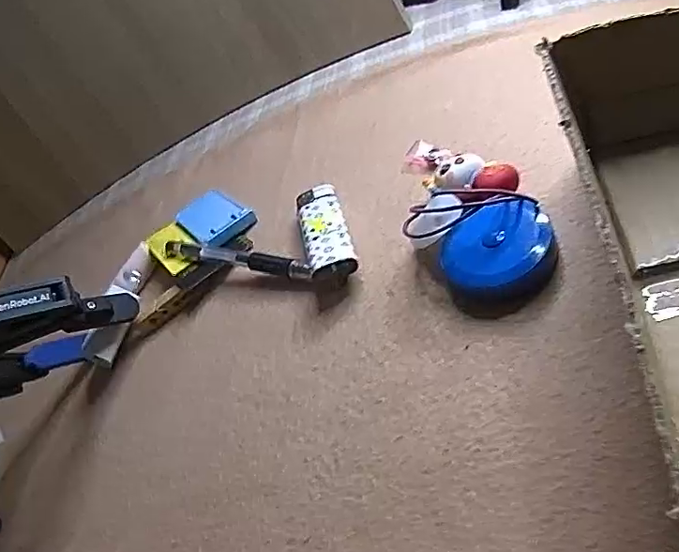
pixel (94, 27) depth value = 47.2 centimetres
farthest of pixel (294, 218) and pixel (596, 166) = pixel (294, 218)
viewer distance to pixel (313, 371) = 26.5 centimetres
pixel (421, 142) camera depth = 32.5 centimetres
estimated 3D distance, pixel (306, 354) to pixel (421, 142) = 13.9 centimetres
